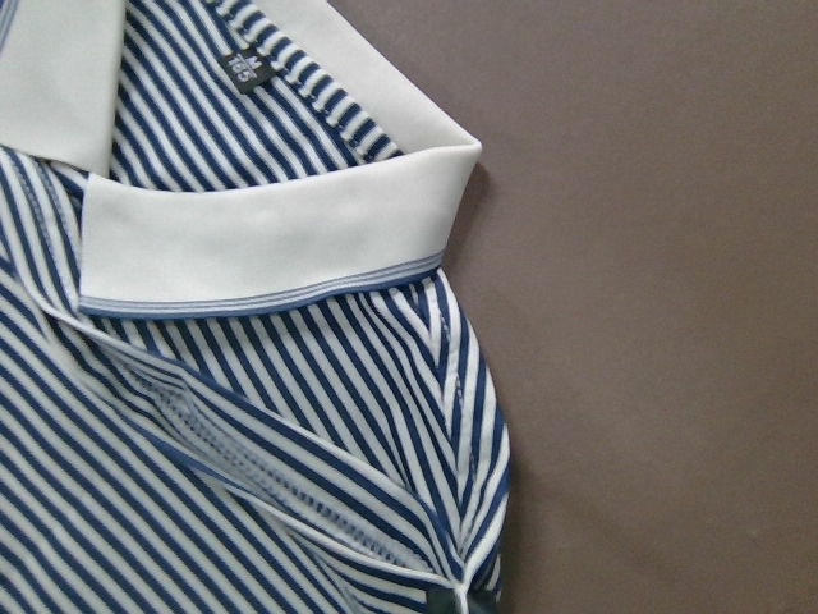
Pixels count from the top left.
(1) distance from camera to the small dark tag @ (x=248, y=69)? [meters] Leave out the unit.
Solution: 0.202
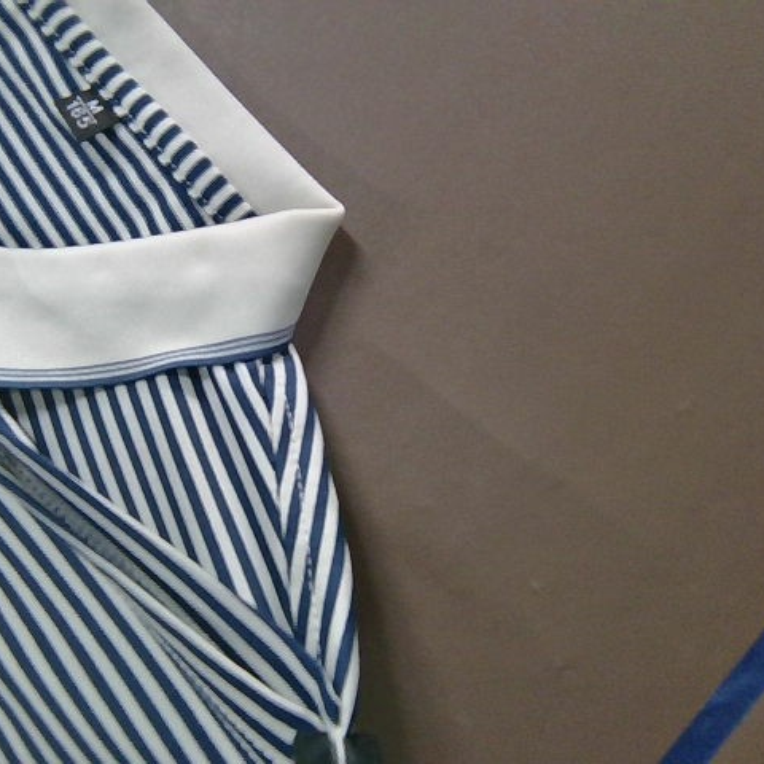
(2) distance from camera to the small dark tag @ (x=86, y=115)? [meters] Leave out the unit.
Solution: 0.221
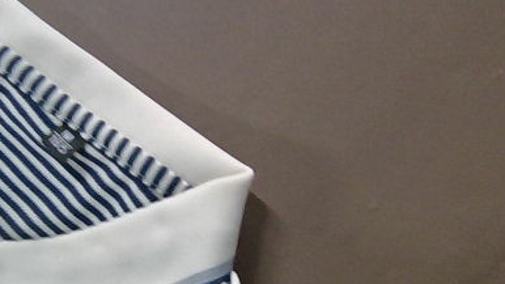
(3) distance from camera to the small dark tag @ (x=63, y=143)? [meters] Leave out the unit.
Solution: 0.261
